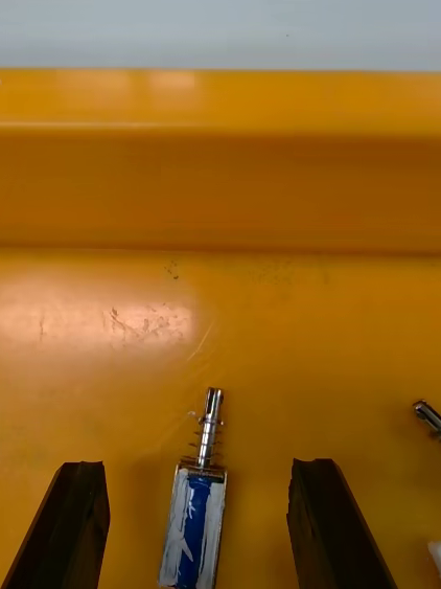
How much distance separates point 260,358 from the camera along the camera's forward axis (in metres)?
0.136

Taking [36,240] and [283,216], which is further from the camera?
[36,240]

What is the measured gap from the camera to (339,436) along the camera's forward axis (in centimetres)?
13.2

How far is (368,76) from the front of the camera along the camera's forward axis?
83 millimetres

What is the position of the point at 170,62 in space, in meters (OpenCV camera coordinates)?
(-0.021, -0.097, 0.167)

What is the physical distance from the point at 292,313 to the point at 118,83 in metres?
0.089

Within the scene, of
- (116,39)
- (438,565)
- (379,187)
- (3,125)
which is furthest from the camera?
(116,39)

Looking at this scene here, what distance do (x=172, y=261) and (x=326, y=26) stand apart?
12.3 centimetres

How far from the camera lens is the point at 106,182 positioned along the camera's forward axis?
0.099m

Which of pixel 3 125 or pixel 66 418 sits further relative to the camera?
pixel 66 418

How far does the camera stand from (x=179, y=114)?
8.1 centimetres

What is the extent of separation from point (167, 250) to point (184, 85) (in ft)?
0.224

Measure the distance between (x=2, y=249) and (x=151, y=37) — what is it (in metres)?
0.109

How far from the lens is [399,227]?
0.123 metres

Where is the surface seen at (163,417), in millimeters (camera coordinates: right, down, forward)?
(-18, 39, 132)

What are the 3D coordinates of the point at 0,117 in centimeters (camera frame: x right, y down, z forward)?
(-4.5, -3.6, 8.0)

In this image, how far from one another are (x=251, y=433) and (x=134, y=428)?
0.037 m

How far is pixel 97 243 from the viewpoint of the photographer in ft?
0.454

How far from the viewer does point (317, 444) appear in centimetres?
13.1

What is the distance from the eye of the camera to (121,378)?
5.30 inches

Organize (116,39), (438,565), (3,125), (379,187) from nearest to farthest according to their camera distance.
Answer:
(3,125) → (379,187) → (438,565) → (116,39)

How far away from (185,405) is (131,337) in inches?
1.13

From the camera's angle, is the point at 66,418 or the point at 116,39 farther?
the point at 116,39
